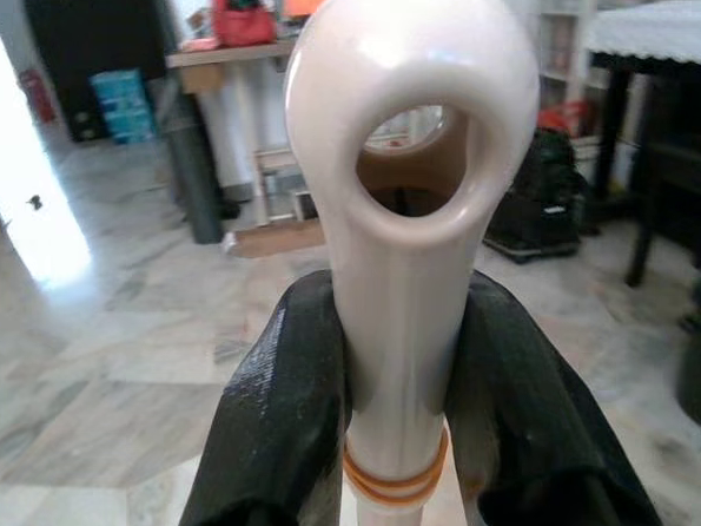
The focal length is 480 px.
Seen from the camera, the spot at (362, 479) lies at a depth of 10.5 cm.
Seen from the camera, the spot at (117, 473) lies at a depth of 103.7 cm.
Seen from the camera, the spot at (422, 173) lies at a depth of 7.1 cm.
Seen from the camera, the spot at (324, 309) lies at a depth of 7.9 cm.
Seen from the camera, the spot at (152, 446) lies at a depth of 108.8 cm.
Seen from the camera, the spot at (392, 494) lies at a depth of 10.5 cm.
